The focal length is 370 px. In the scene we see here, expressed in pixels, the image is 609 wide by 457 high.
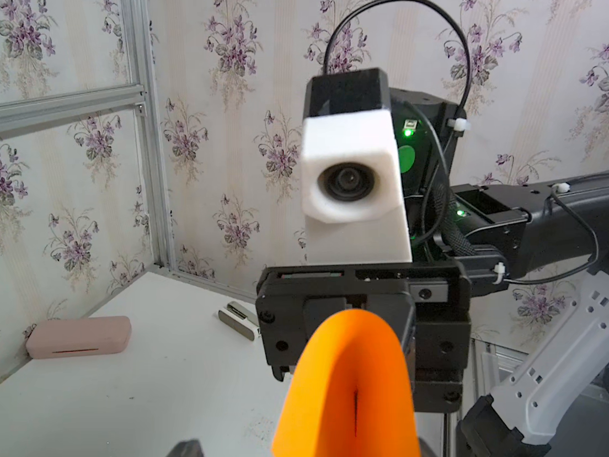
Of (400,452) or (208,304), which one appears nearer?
(400,452)

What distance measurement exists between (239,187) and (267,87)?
218 mm

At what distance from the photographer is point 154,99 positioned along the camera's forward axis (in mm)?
836

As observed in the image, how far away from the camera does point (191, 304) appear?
81.1 centimetres

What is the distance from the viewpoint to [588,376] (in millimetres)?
396

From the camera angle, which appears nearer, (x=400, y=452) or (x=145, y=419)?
(x=400, y=452)

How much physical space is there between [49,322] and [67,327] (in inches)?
1.53

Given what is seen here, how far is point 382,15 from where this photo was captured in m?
0.65

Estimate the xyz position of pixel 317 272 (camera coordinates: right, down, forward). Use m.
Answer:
(0.006, 0.021, 0.182)

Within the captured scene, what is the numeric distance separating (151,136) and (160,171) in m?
0.08

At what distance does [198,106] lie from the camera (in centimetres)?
81.8

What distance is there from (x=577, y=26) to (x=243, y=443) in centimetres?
76.4

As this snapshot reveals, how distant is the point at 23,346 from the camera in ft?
2.19

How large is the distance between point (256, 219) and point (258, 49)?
337 millimetres

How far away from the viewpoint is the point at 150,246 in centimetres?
95.9

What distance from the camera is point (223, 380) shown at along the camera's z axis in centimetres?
64.6

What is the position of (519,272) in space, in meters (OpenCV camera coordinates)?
(0.162, 0.032, 0.279)

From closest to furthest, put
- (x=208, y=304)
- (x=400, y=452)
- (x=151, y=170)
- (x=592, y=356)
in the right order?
1. (x=400, y=452)
2. (x=592, y=356)
3. (x=208, y=304)
4. (x=151, y=170)

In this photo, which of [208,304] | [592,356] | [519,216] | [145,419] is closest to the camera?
[519,216]

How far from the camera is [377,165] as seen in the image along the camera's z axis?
0.488 feet

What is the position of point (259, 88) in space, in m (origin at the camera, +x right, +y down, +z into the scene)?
(-0.091, -0.262, 0.761)

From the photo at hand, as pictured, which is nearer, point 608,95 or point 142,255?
point 608,95

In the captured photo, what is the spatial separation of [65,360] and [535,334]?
2.958 feet
